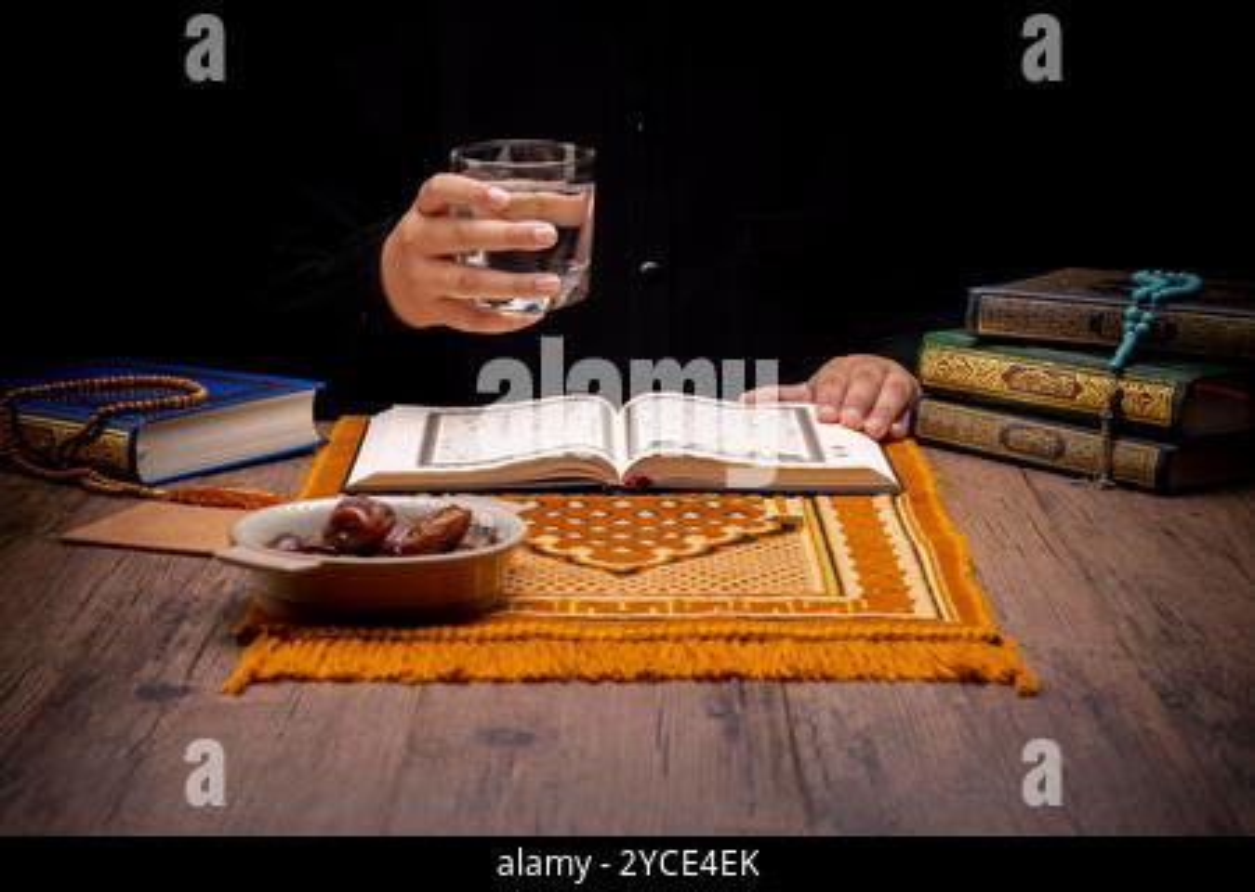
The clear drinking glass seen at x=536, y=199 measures 7 cm across.
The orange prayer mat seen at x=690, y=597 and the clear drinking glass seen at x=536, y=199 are 26 cm apart.
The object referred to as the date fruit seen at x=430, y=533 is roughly 4 cm long.
